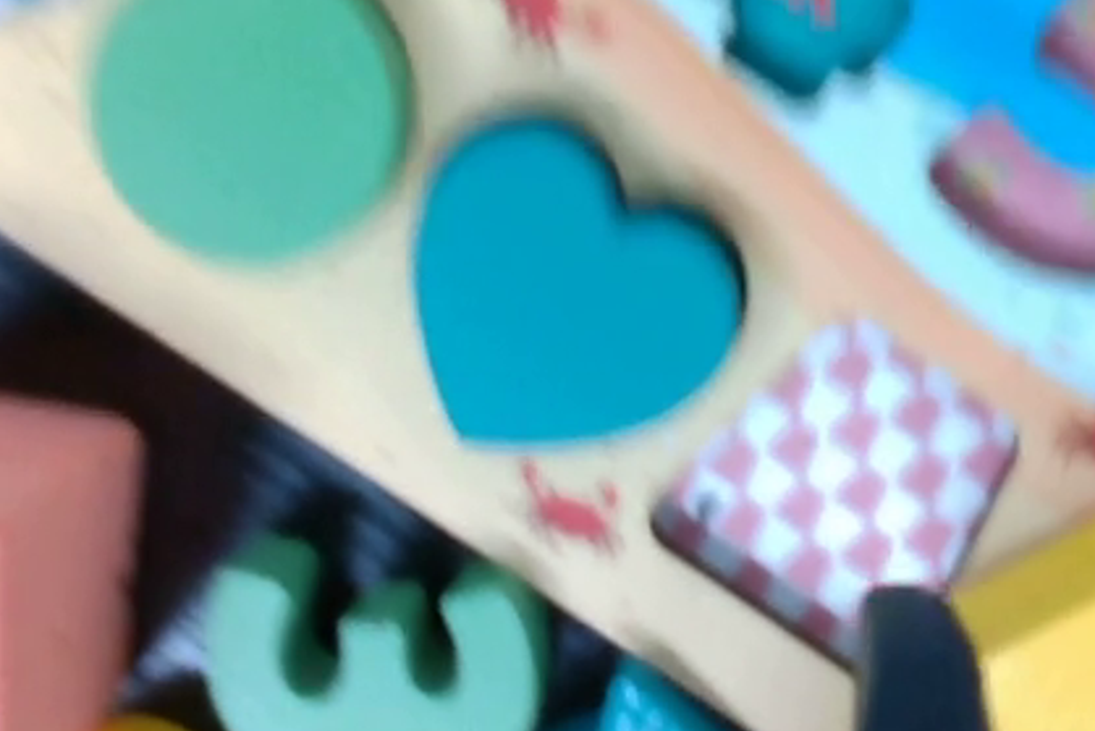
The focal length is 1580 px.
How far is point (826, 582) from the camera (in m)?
0.178
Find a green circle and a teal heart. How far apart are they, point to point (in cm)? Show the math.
Green circle: pixel (252, 82), depth: about 16.4 cm
Teal heart: pixel (580, 310), depth: about 16.5 cm
Offset in the image plane: about 4.1 cm
Depth offset = 16.5 - 16.4 = 0.1 cm
Total distance = sqrt(offset in the image plane^2 + depth offset^2) = sqrt(4.1^2 + 0.1^2) = 4.1 cm
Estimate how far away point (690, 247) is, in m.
0.161
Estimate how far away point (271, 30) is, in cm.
16.2
